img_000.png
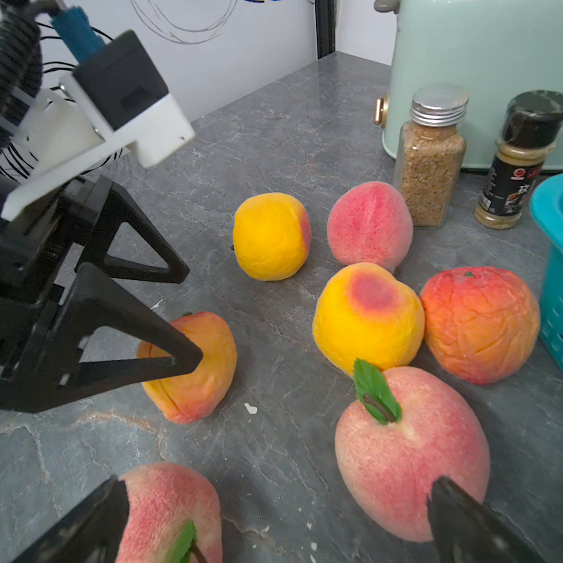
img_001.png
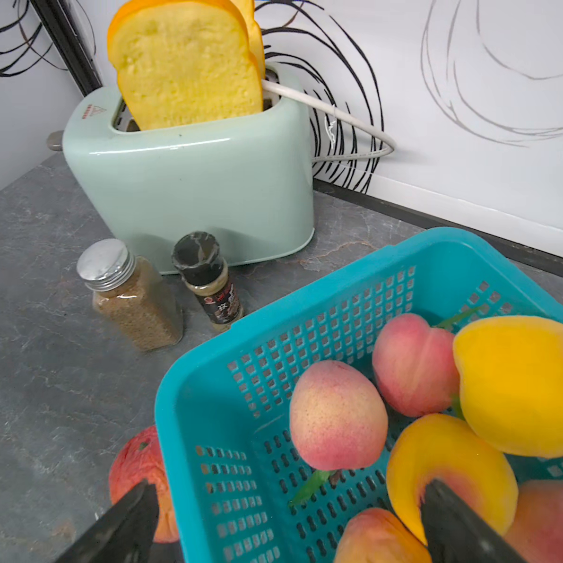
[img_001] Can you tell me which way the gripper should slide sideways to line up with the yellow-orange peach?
right
